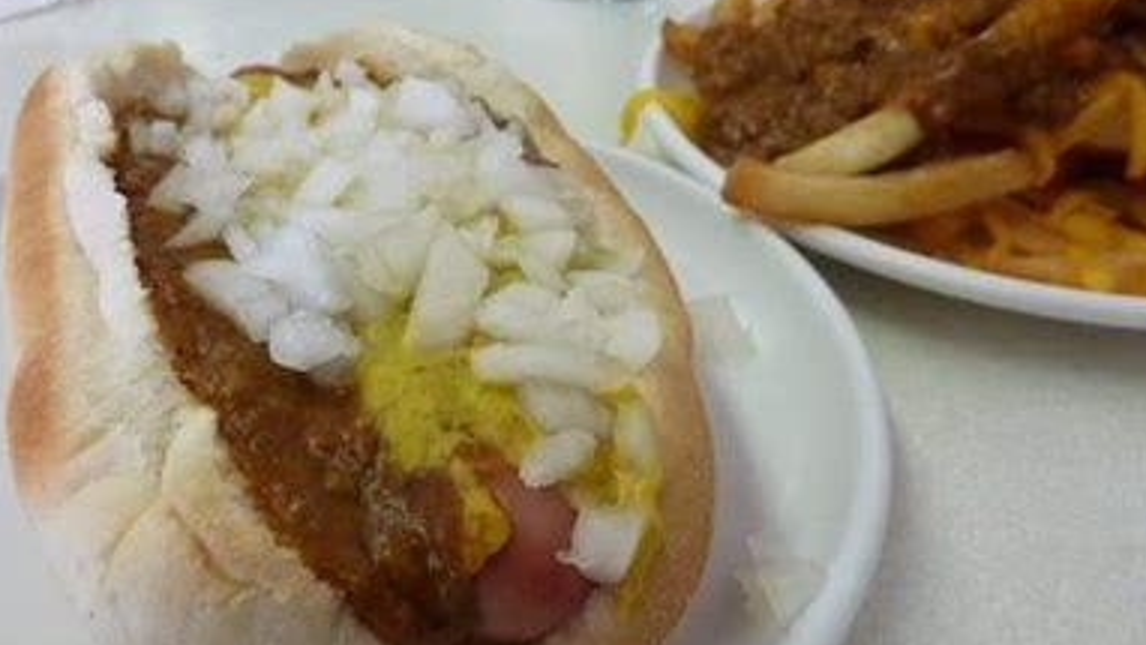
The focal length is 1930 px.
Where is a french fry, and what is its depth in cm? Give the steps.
Location: (877, 190)
Opposite edges: (727, 199), (1036, 178)
Size in pixels = √((1036 - 727)² + (199 - 178)²) = 310 px
Actual size ≈ 6.6 cm
Distance = focal length × actual size / size in pixels = 1930 × 6.6 / 310 = 41.1 cm
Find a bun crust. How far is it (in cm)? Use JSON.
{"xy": [190, 496], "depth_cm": 30.1}
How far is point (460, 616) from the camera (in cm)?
29.9
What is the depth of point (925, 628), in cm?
33.9
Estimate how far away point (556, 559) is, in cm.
30.2
